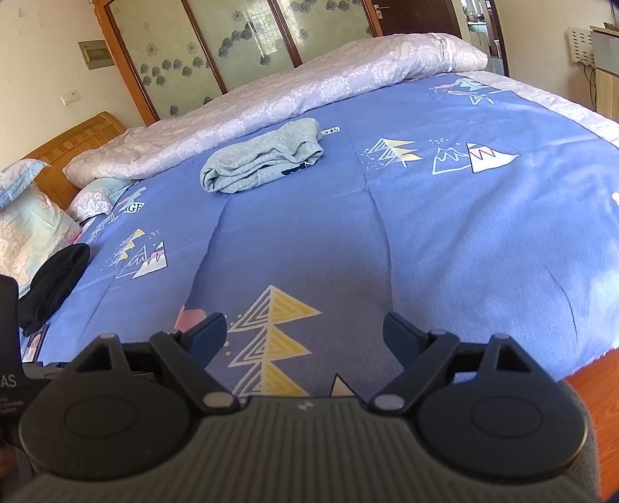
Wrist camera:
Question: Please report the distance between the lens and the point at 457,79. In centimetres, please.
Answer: I'd say 68.5 cm.

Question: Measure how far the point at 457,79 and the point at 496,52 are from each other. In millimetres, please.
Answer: They're about 2605 mm apart.

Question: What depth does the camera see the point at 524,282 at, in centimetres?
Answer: The depth is 18.2 cm.

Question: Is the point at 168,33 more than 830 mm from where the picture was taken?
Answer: yes

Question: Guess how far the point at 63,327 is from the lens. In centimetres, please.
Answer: I'd estimate 39.1 cm.

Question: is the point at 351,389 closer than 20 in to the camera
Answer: yes

